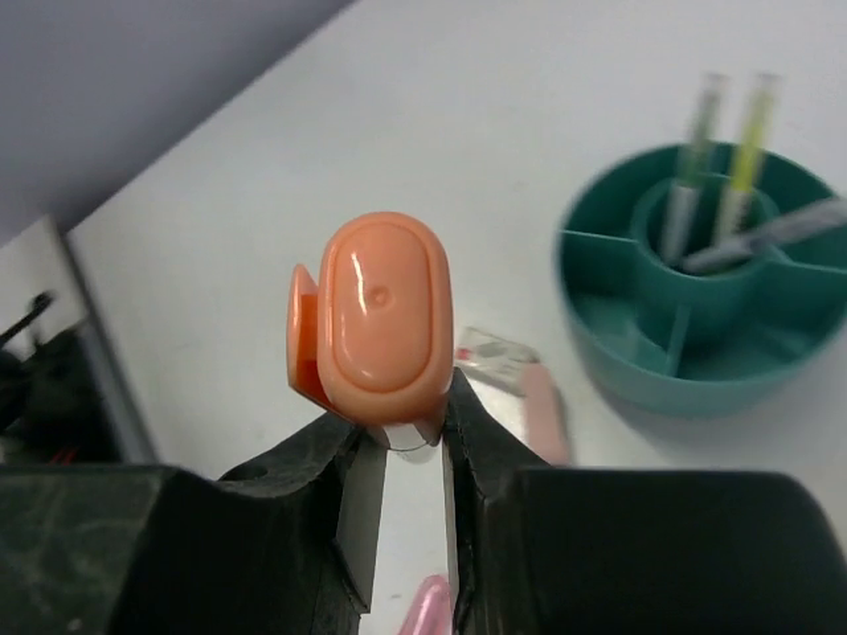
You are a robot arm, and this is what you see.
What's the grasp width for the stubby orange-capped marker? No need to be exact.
About 29 mm.
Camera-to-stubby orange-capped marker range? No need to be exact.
About 84 mm.
